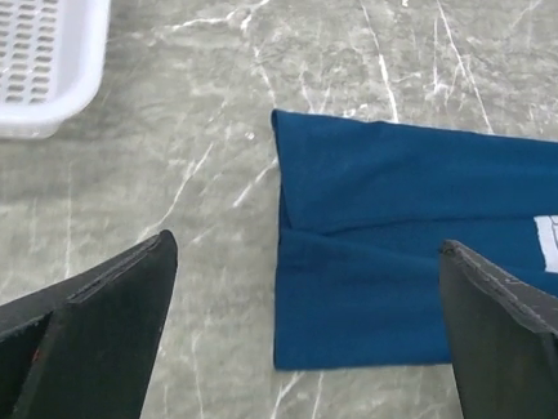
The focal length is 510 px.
[INFO] farther from lens, pixel <268, 224> or pixel <481, 393>: Pixel <268, 224>.
[INFO] pixel <227, 262> depth: 40 cm.
[INFO] camera depth of pixel <512, 383>: 9 cm.
